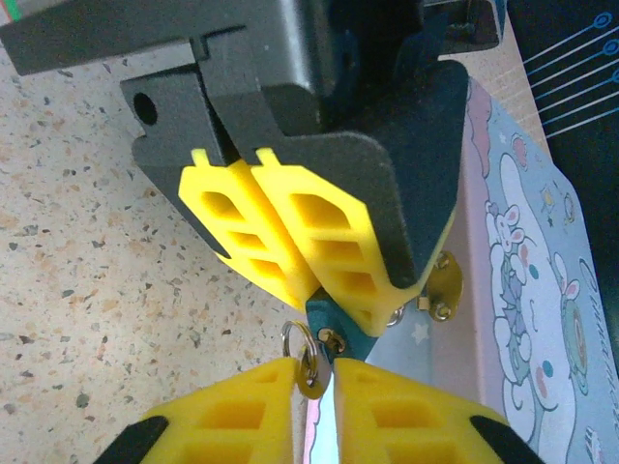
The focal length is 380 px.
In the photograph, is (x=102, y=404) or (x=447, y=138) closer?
(x=447, y=138)

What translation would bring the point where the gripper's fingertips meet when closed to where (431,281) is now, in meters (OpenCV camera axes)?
(0.035, -0.021, 0.021)

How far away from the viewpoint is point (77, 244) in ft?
0.38

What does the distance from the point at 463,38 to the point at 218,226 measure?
110 millimetres

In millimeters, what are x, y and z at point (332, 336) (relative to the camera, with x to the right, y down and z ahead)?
(5, 26, 97)

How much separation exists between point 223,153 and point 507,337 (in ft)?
0.34

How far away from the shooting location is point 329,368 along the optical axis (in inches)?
3.73

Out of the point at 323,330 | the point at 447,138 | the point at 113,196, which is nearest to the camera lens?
the point at 447,138

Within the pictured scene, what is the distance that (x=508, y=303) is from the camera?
12.2 centimetres

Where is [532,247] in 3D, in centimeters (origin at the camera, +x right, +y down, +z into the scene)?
(8.7, 0.5, 14.7)

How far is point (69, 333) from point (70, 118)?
68 millimetres

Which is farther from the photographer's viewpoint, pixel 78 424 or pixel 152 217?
pixel 152 217

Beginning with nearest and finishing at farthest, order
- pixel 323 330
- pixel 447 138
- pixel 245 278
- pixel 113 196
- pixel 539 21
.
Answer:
pixel 447 138, pixel 323 330, pixel 113 196, pixel 245 278, pixel 539 21

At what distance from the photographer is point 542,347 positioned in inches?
5.14

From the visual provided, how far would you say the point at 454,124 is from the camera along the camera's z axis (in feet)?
0.26

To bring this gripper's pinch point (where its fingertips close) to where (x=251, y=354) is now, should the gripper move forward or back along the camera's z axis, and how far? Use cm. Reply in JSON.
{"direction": "forward", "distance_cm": 5.0}

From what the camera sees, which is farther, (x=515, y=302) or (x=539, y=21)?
(x=539, y=21)

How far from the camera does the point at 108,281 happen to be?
4.63 inches

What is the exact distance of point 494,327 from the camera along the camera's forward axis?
112 millimetres

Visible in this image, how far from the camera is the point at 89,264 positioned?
0.12m

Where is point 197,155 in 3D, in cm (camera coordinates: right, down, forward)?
(-2.0, -1.5, 6.8)

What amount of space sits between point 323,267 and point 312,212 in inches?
0.66

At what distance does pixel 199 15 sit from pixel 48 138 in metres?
0.10

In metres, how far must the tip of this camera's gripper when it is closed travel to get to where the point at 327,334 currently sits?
0.01

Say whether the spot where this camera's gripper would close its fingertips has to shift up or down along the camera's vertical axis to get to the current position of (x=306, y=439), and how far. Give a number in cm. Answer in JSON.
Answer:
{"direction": "down", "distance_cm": 4.5}

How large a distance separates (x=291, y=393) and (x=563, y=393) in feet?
0.37

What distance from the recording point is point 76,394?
0.345 ft
